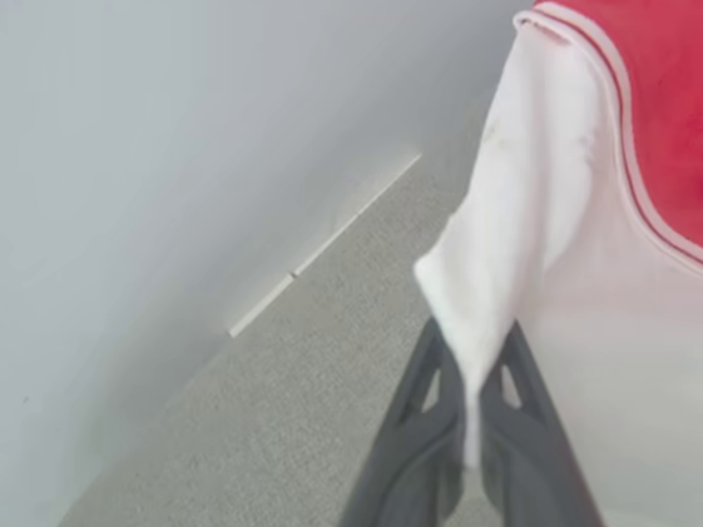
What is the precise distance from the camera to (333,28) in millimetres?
476

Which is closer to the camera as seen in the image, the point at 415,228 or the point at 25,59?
the point at 415,228

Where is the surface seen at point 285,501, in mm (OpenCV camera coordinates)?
(-32, 121, 323)

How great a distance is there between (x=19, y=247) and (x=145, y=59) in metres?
0.174

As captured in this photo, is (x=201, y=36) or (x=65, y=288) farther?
(x=65, y=288)

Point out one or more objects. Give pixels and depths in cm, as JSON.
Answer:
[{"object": "pale wall", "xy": [16, 103], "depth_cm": 43.5}]

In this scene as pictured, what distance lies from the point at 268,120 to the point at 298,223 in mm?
113

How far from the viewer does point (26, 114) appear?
44.2cm

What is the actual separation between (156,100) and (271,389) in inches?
9.03

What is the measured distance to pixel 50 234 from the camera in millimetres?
514

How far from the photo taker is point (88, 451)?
26.23 inches

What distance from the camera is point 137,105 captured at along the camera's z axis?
0.464 m

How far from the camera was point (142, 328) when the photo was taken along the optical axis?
0.611m

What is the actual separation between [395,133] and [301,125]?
0.293 ft

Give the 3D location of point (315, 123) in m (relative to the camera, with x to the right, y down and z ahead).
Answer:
(-0.027, -0.116, 0.530)

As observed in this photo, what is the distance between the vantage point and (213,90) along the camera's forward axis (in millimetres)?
478

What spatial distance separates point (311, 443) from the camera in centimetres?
32.9

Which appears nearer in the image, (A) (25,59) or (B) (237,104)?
(A) (25,59)
